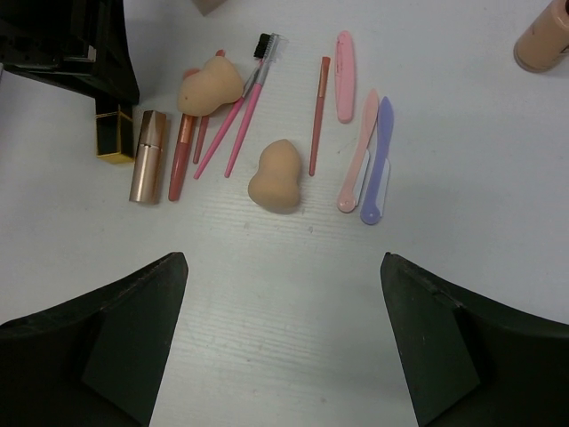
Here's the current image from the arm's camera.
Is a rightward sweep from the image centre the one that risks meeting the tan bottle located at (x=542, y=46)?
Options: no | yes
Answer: yes
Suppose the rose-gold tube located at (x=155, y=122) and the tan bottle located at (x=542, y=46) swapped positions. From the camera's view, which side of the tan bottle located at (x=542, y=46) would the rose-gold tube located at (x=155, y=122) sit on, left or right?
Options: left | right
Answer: right
